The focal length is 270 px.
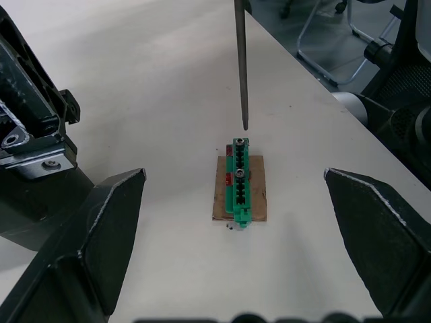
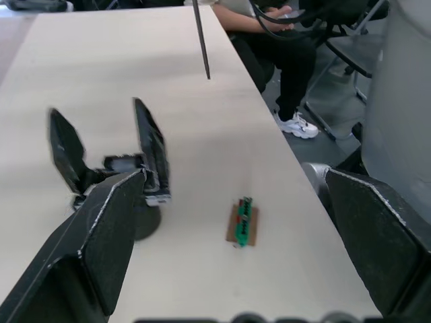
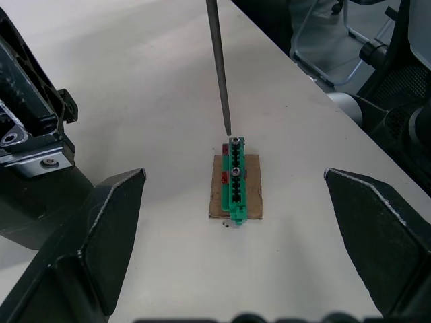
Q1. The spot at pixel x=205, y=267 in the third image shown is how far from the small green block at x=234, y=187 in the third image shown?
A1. about 4.1 centimeters

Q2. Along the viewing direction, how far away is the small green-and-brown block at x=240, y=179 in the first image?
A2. about 13.5 centimeters

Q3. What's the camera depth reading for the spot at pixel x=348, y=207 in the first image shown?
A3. about 8.7 centimeters

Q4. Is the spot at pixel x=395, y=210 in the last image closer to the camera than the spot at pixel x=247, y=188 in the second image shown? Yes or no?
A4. yes

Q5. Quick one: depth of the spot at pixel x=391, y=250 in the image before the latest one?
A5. about 6.6 centimeters

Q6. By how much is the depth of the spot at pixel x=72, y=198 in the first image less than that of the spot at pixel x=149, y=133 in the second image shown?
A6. 5.0 centimeters

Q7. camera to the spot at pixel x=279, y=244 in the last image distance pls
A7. about 12.9 centimeters

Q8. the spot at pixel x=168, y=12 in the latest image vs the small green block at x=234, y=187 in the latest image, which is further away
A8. the spot at pixel x=168, y=12 in the latest image

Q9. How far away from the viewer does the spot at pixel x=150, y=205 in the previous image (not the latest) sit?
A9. about 21.3 centimeters

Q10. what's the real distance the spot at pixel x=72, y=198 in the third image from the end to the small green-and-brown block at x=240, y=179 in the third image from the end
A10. about 8.2 centimeters

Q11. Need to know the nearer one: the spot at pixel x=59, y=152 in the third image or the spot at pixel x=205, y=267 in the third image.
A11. the spot at pixel x=59, y=152 in the third image

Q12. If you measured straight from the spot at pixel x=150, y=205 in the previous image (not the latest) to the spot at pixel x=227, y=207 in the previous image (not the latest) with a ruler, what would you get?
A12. about 8.8 centimeters

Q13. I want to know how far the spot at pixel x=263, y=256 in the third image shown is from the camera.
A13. about 12.7 centimeters

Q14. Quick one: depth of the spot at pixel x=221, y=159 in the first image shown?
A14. about 16.0 centimeters

